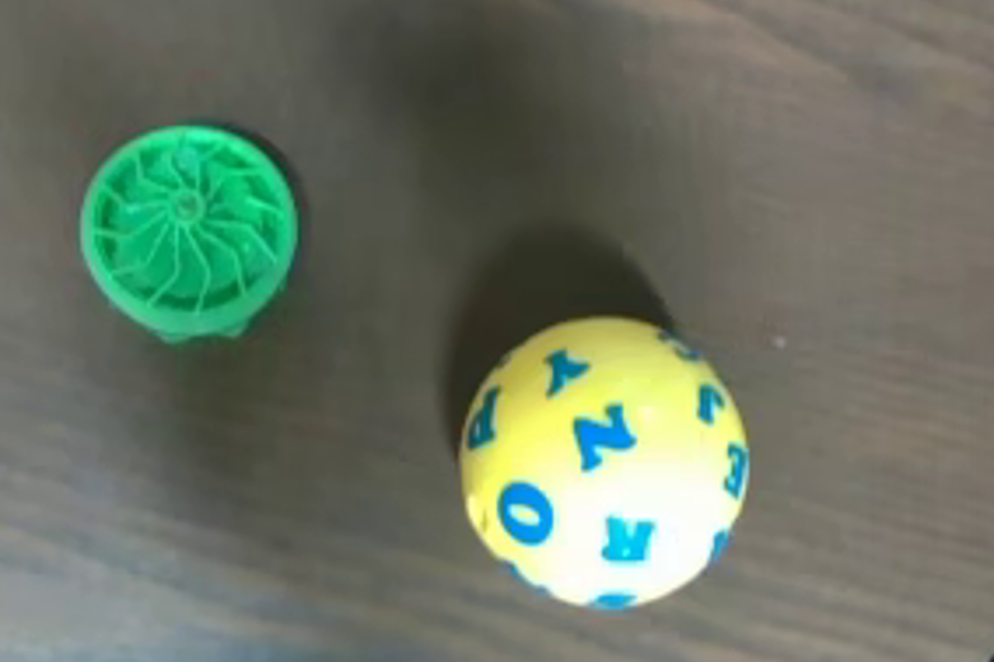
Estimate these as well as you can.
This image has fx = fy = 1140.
| depth reading for the yellow ball (m) | 0.237 |
| the yellow ball physical width (m) | 0.062 |
| breadth of the green toy (m) | 0.052 |
